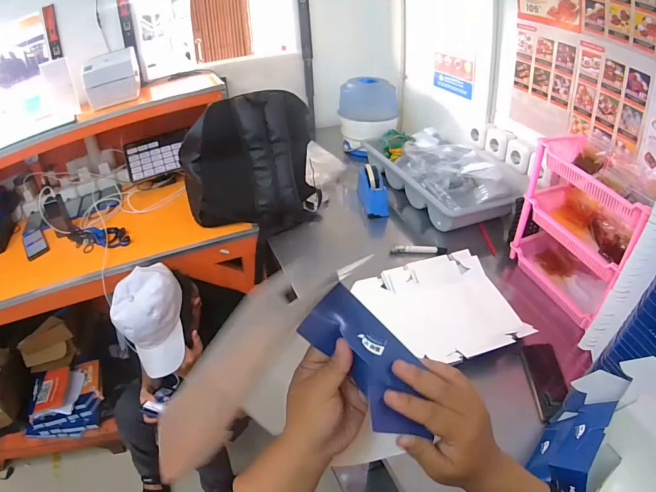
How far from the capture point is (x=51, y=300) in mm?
806

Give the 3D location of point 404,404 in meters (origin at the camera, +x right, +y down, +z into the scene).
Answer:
(0.059, 0.117, 0.268)

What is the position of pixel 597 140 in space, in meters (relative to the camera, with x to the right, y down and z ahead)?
(0.653, -0.259, 0.741)

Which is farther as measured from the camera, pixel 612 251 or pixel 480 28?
pixel 480 28

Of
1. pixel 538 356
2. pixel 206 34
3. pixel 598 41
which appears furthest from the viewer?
pixel 206 34

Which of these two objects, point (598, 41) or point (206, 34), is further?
point (206, 34)

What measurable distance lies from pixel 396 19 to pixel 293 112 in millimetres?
715

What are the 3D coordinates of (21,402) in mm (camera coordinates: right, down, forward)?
(-1351, 690, 1217)

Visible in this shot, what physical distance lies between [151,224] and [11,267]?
495 mm

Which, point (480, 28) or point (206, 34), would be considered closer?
point (480, 28)

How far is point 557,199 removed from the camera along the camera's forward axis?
84.3cm

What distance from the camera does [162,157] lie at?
4.096ft

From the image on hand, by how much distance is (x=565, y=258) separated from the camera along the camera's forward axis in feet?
2.889

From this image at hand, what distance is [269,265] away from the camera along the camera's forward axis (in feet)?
3.416

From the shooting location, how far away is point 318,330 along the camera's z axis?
12.26 inches

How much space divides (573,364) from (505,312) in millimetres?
230

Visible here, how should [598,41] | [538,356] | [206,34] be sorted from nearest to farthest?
[598,41] < [538,356] < [206,34]

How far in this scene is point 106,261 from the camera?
0.895 metres

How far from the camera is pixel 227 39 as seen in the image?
2530mm

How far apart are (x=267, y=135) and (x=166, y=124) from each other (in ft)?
1.723

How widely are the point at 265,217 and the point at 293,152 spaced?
0.638 ft

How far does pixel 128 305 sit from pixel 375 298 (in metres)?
0.533

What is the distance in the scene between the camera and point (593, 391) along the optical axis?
0.394 m
